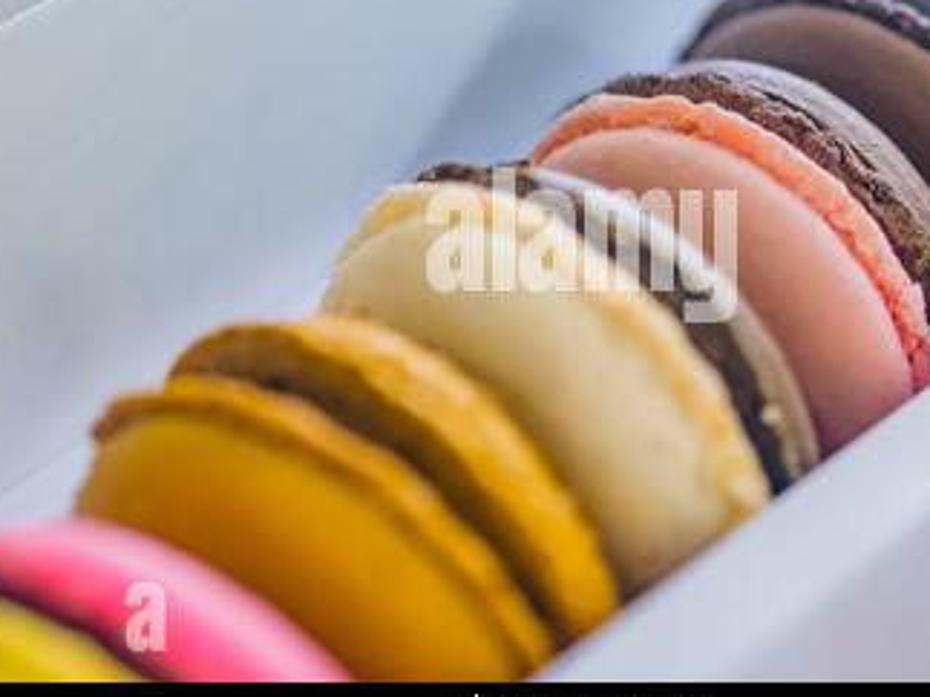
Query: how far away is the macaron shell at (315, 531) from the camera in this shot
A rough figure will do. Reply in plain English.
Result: I'd say 284 mm.
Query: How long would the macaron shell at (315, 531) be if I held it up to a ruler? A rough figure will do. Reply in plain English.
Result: It's 40 mm long.
